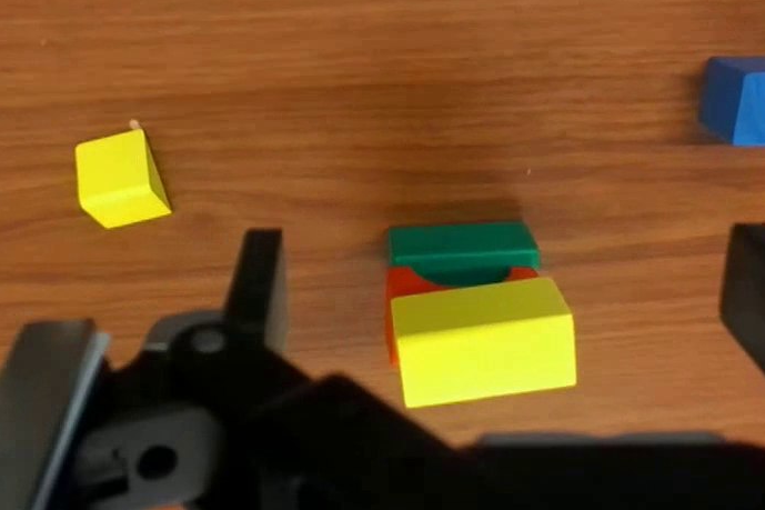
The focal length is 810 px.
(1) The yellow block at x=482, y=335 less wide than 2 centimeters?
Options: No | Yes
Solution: No
